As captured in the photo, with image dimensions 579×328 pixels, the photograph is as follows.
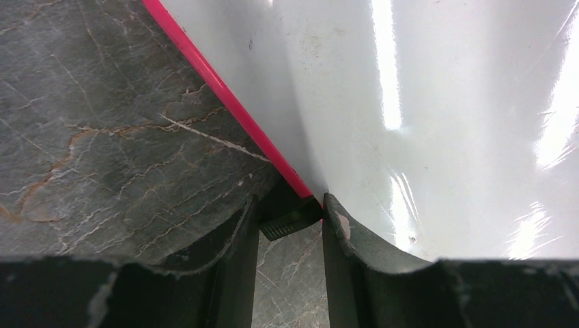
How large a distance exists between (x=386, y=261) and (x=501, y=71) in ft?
0.588

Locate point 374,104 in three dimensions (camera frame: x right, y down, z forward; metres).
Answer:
(0.045, -0.033, 0.164)

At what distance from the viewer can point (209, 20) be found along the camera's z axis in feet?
0.423

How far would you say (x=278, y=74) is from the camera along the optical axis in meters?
0.144

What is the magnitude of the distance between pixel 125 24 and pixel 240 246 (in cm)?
10.3

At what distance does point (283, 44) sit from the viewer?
0.141m

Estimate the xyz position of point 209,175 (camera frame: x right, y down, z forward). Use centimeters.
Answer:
(-4.1, 0.5, 14.3)

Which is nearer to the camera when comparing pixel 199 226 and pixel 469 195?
pixel 199 226

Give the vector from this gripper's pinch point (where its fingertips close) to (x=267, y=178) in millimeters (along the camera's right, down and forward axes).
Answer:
(-13, -11, 13)

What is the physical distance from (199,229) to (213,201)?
1.5 centimetres

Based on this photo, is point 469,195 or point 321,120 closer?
point 321,120

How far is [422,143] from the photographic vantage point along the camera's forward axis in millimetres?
178

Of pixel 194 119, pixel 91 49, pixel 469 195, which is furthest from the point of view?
pixel 469 195

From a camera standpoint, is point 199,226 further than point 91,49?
Yes

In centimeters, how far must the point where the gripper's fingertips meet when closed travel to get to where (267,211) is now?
1.5

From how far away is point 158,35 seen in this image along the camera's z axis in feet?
0.419

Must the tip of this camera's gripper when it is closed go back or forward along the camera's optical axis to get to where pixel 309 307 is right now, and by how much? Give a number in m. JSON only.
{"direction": "forward", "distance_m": 0.033}

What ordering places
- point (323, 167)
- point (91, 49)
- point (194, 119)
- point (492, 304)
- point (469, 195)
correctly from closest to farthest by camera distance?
point (492, 304) → point (91, 49) → point (194, 119) → point (323, 167) → point (469, 195)

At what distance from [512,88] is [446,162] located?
0.067m

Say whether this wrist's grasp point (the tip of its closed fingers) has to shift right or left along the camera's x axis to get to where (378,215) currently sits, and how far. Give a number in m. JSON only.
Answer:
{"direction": "right", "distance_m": 0.053}

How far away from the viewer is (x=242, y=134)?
0.153 metres

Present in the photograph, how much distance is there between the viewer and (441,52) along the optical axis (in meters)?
0.170

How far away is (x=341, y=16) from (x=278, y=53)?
3.7 centimetres

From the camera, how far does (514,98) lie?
0.634 feet

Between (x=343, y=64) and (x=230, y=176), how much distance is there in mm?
82

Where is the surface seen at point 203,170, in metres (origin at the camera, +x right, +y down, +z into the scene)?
(-0.044, 0.003, 0.141)

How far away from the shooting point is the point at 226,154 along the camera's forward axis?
0.484 ft
